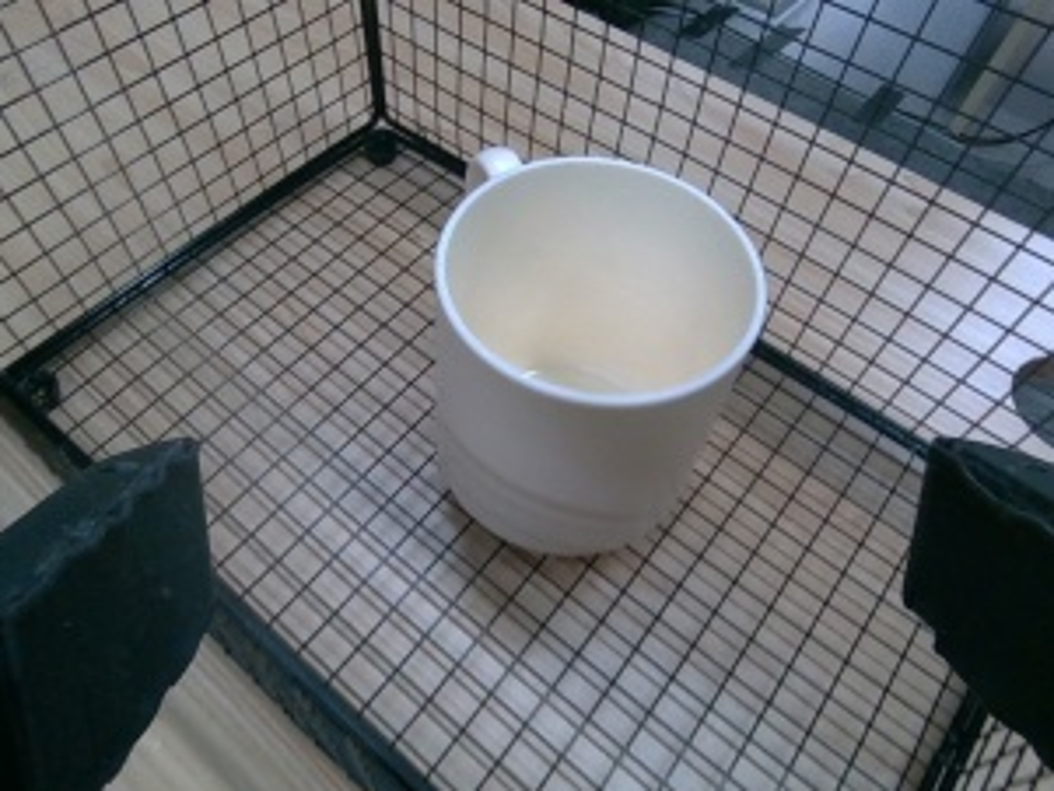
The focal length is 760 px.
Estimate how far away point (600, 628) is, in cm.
23.4
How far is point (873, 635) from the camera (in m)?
0.24
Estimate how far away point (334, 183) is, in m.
0.34
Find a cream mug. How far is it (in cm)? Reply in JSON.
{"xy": [600, 267], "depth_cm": 23.8}
